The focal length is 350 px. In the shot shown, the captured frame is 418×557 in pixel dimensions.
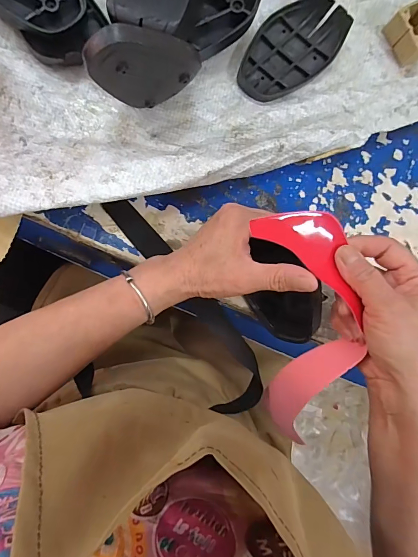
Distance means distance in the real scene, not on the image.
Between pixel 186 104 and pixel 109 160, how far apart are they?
0.356 feet

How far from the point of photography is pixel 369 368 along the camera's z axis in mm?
275

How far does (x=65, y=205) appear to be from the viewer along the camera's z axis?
28.3 centimetres

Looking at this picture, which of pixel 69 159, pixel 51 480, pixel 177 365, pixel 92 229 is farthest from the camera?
pixel 177 365

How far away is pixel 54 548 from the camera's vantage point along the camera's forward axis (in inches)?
6.05

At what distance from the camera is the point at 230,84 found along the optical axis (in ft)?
1.200

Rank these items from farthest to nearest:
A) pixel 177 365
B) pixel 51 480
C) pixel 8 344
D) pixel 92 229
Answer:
pixel 177 365, pixel 92 229, pixel 8 344, pixel 51 480

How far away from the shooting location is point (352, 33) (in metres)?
0.391

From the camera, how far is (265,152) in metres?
0.332

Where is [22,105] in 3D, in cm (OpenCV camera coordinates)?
(-17.5, -16.3, 31.4)

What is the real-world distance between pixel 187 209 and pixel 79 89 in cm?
15.3

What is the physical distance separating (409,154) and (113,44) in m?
0.339

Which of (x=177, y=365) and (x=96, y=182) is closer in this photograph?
(x=96, y=182)

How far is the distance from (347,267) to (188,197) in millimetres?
169

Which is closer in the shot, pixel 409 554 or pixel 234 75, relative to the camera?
pixel 409 554

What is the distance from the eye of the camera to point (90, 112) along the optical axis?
0.322m

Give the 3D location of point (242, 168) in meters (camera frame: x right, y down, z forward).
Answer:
(0.032, -0.106, 0.333)

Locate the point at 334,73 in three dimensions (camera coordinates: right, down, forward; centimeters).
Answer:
(13.7, -22.6, 38.5)

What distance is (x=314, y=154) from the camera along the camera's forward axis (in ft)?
1.169

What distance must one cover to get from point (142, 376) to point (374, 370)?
23.6 centimetres

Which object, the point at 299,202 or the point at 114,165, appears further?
the point at 299,202

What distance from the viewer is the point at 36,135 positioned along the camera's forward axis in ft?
1.029

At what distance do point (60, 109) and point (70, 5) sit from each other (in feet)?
0.309
